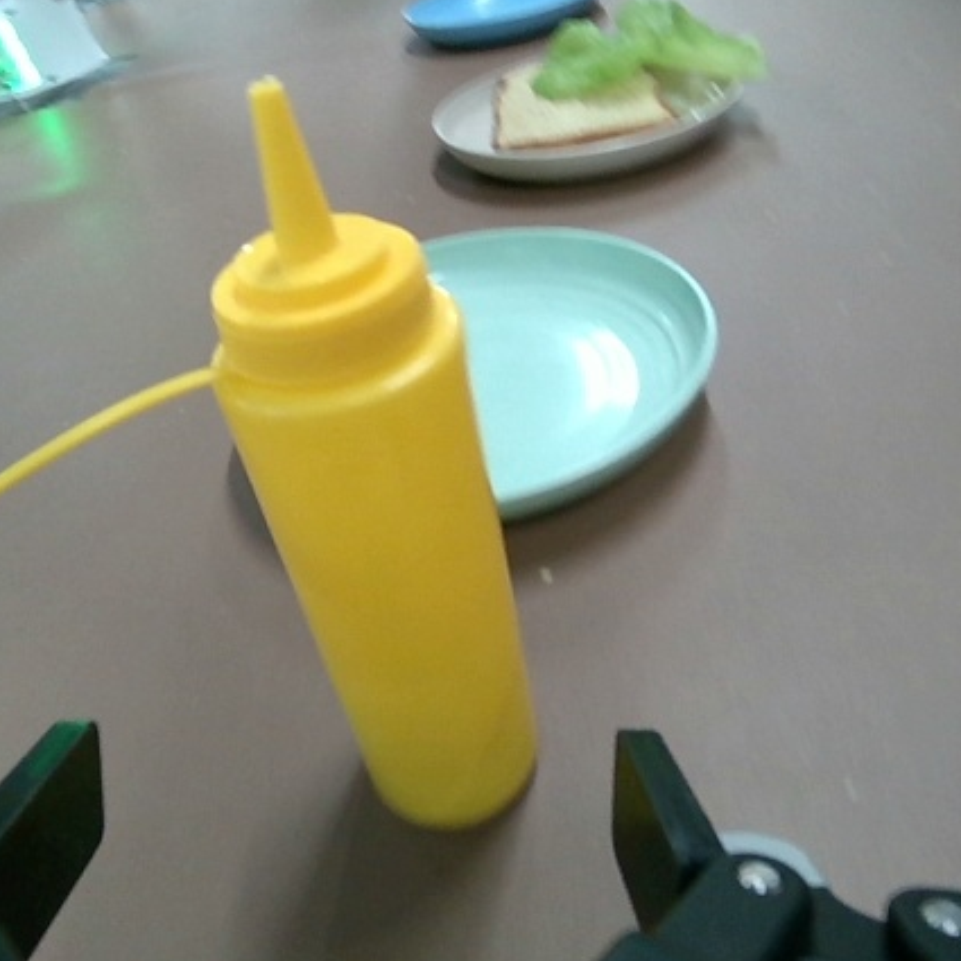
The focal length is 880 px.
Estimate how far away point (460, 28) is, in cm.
80.6
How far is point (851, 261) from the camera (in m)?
0.398
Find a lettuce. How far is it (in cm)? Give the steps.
Location: (656, 35)
Edge pixels: (549, 52), (731, 33)
Size in pixels = √((731 - 549)² + (52 - 33)²) = 183 px
Actual size ≈ 12.6 cm
Distance from the camera = focal length × actual size / size in pixels = 880 × 12.6 / 183 = 60.6 cm
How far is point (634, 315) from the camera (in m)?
0.380
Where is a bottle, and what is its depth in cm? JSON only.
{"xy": [340, 369], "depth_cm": 14.0}
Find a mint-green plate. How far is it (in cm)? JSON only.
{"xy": [591, 329], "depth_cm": 38.5}
